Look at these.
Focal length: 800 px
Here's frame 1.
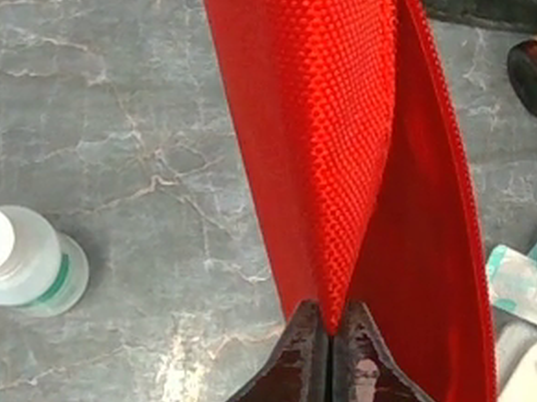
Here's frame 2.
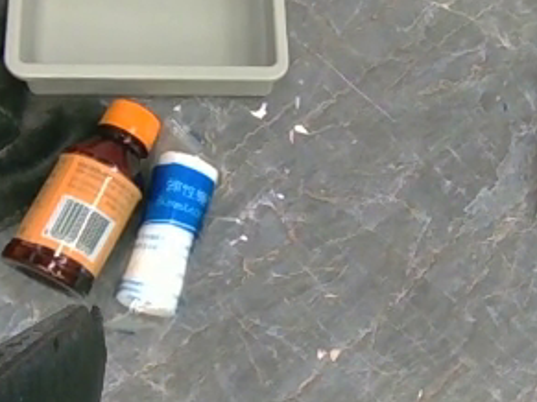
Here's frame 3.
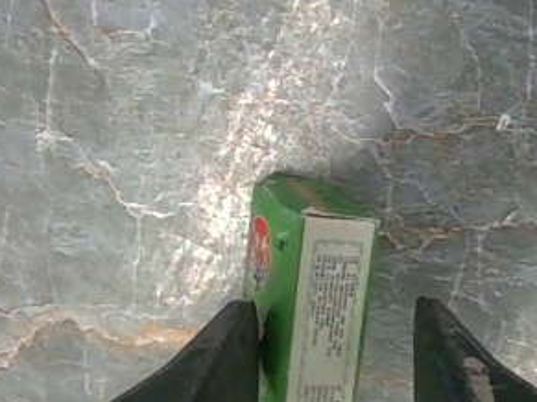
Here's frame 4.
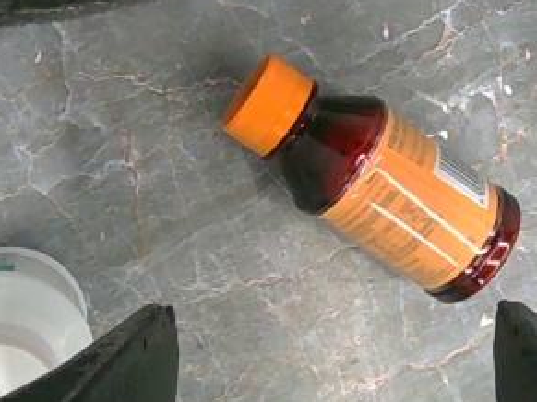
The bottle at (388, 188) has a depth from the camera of 0.24 m.
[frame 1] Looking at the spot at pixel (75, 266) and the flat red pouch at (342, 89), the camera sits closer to the flat red pouch at (342, 89).
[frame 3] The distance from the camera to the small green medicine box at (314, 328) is 0.14 m.
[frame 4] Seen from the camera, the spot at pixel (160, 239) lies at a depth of 0.27 m.
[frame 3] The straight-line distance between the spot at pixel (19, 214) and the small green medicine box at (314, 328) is 0.08 m.
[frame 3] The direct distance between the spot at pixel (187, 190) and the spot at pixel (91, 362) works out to 0.05 m.
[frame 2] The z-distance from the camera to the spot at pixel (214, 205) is 0.44 m.
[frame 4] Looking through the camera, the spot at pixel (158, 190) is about 0.27 m away.
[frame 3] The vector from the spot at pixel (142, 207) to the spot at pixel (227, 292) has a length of 0.03 m.
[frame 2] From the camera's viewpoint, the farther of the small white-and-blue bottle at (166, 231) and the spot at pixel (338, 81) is the spot at pixel (338, 81).
